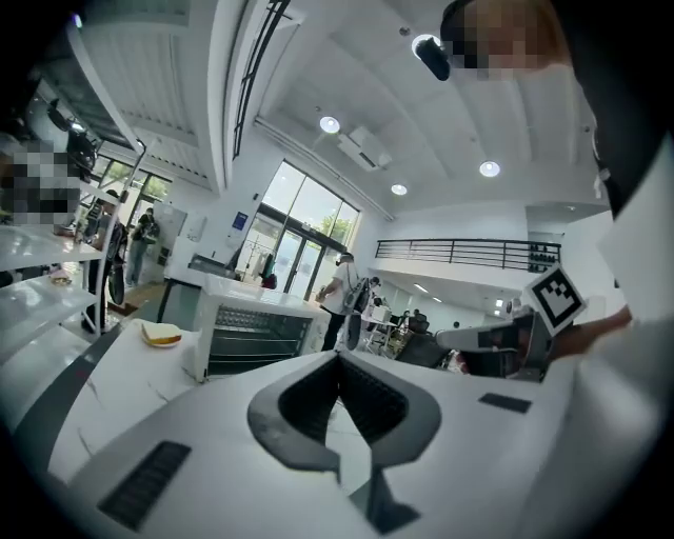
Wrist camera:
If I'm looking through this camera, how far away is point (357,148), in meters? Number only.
4.021
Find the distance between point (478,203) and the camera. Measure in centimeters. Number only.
398.8
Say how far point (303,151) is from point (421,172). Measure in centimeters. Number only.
383.4
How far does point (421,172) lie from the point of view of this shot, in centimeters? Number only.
435.3
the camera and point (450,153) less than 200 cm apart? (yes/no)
no
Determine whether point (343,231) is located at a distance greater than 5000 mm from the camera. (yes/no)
yes
